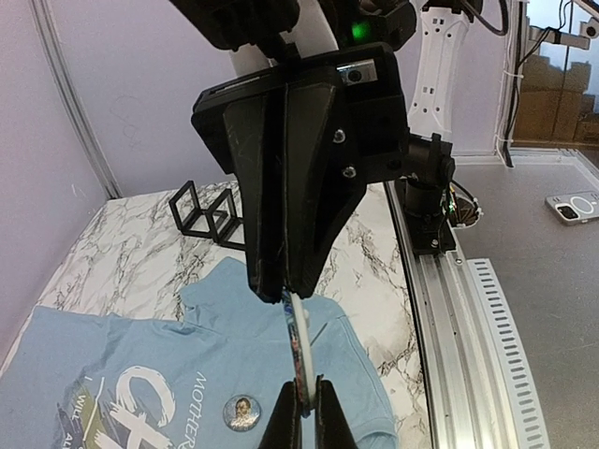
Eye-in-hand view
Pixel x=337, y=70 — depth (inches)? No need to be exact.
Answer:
5 inches
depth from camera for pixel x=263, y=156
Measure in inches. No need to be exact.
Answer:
4 inches
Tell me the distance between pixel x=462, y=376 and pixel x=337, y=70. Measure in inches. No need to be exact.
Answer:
13 inches
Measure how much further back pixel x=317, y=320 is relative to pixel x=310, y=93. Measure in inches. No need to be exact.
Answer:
11 inches
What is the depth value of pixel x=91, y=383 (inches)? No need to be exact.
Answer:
13 inches
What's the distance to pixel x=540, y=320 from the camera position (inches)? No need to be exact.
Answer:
13 inches
